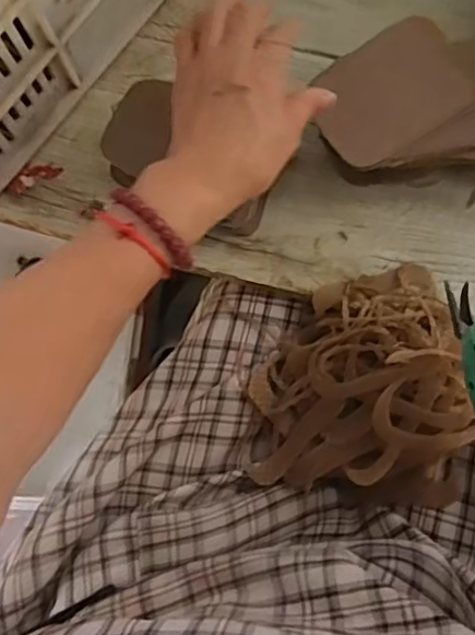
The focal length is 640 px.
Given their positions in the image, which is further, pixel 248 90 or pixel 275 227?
pixel 275 227

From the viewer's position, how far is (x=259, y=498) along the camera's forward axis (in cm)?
47.9

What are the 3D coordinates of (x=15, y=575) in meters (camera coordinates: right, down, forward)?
(-0.141, 0.168, 0.439)

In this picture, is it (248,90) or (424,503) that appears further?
(424,503)

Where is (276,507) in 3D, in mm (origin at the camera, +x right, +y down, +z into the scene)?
(32, 143, 481)

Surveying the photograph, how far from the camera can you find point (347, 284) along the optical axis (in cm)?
47.9

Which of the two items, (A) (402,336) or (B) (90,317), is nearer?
(B) (90,317)

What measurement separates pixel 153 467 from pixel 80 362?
5.52 inches

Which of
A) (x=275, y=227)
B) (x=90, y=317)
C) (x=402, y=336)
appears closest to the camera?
(x=90, y=317)

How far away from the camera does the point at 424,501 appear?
466 millimetres

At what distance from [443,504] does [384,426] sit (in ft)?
0.295

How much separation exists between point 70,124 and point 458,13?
35.5 centimetres

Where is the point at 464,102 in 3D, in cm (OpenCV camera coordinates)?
(16.7, -15.8, 44.6)

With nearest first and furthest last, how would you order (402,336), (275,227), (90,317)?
1. (90,317)
2. (402,336)
3. (275,227)

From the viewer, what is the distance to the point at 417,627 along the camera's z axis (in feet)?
1.120

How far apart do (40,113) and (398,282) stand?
1.042 ft

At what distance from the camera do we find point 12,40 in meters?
0.472

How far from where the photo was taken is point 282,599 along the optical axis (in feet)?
1.237

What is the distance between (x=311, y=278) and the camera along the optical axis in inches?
19.20

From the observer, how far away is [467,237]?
1.597ft

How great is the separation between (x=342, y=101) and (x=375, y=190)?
0.085 meters

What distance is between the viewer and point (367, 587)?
35.8 centimetres

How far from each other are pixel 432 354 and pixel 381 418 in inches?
2.17
